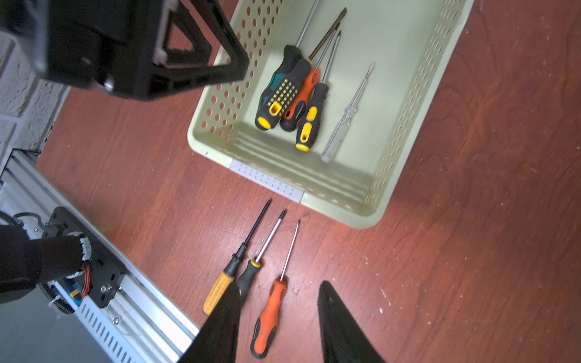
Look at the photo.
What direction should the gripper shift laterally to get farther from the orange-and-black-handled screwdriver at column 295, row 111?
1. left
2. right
1
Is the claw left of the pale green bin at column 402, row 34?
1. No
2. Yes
2
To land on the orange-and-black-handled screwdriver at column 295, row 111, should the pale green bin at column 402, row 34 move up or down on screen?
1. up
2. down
2
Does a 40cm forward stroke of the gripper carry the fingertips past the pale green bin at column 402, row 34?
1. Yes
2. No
1
